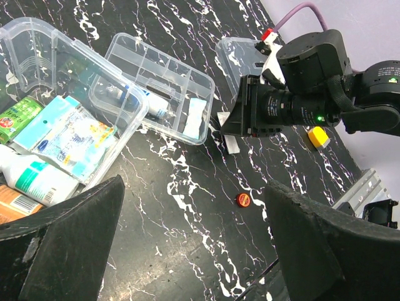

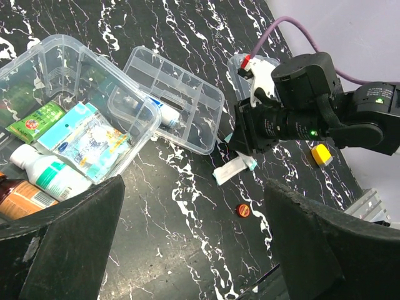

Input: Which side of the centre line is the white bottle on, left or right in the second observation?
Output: left
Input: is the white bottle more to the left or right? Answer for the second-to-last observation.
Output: left
